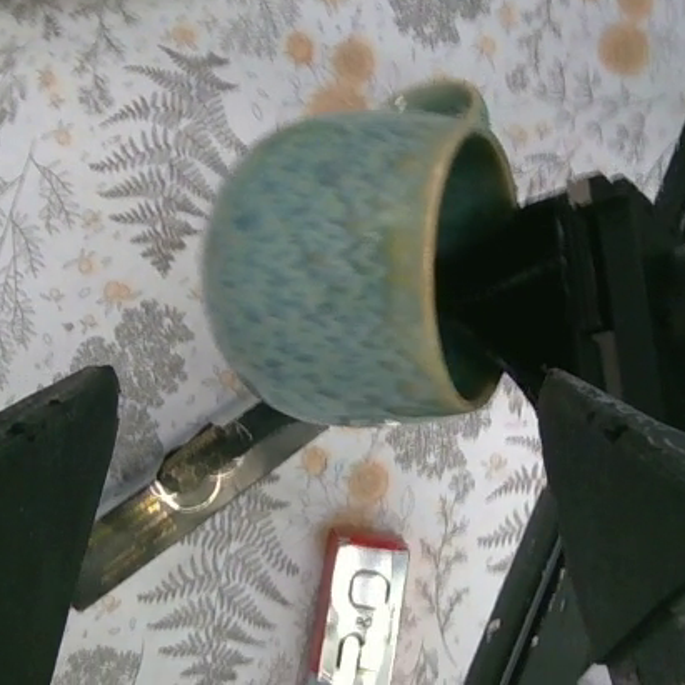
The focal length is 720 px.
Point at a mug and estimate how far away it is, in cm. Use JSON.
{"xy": [339, 285], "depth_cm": 20.3}
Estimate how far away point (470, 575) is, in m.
0.490
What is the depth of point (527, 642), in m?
0.491
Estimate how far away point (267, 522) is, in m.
0.478
